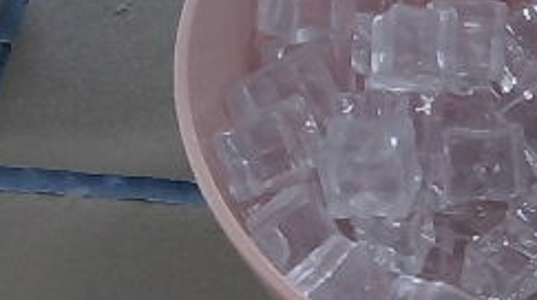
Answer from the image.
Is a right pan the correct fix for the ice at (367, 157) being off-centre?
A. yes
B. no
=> A
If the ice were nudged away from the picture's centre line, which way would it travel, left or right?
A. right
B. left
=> A
